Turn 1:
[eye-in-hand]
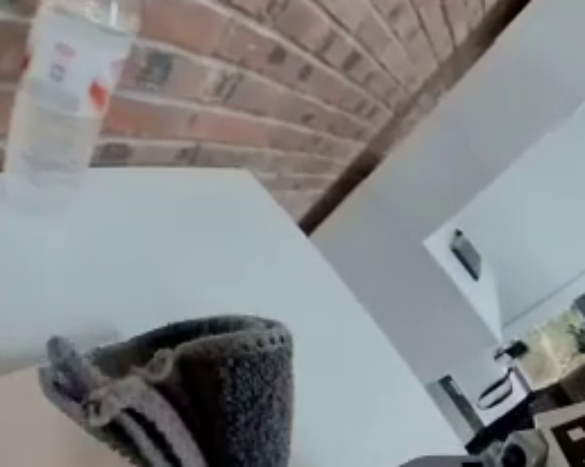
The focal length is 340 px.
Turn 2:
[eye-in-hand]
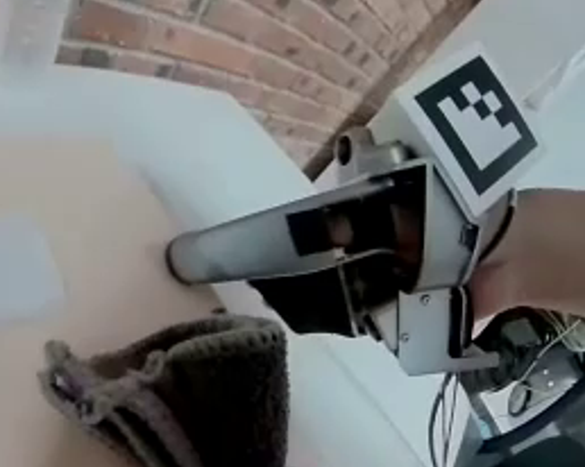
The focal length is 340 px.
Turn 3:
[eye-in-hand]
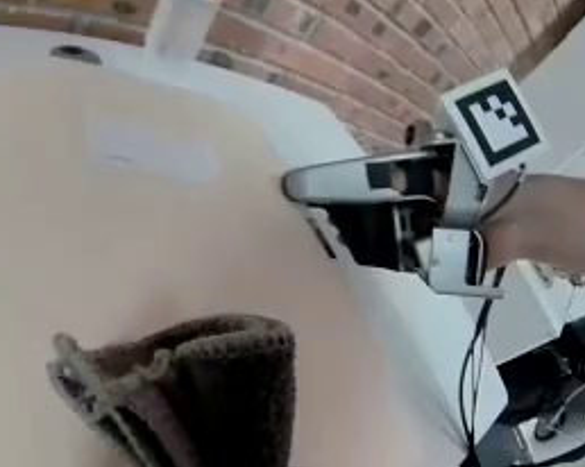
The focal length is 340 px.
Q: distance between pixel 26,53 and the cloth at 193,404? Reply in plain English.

Looks like 423 millimeters.

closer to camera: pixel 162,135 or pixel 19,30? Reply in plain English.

Should be pixel 162,135.

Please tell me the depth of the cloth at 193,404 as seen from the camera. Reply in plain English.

It's roughly 70 millimeters from the lens.

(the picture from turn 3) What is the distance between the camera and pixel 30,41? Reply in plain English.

313 millimeters.

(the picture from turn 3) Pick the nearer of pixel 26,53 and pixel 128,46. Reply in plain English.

Pixel 26,53, by the look of it.

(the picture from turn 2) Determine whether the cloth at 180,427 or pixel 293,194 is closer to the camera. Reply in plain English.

The cloth at 180,427, I think.

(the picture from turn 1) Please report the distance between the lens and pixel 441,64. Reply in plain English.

It's about 909 millimeters away.

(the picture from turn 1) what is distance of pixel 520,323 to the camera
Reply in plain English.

Somewhere near 1943 millimeters.

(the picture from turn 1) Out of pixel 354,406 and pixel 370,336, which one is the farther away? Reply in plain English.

Pixel 370,336 is further.

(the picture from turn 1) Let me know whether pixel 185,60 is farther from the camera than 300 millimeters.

Yes

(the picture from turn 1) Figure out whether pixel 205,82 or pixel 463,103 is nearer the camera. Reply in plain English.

Pixel 205,82 is closer.

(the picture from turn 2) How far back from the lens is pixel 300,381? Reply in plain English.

Depth: 244 millimeters.

